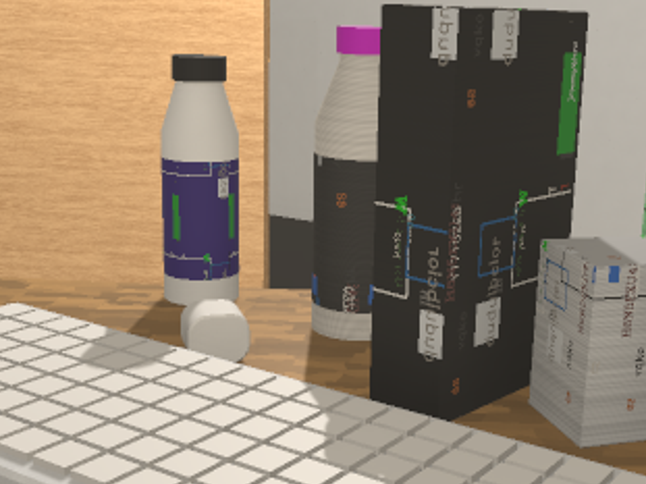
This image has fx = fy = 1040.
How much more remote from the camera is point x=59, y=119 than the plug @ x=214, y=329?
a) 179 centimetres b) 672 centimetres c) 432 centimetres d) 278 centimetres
a) 179 centimetres
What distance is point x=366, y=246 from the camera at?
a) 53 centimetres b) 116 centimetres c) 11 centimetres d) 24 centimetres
a) 53 centimetres
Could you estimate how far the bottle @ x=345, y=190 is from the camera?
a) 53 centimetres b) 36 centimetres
a) 53 centimetres
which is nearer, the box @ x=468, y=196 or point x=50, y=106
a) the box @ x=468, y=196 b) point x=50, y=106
a) the box @ x=468, y=196
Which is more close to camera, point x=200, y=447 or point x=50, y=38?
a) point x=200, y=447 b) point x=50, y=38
a) point x=200, y=447
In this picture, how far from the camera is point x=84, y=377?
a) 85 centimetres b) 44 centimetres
b) 44 centimetres
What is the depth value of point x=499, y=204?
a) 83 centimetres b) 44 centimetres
b) 44 centimetres
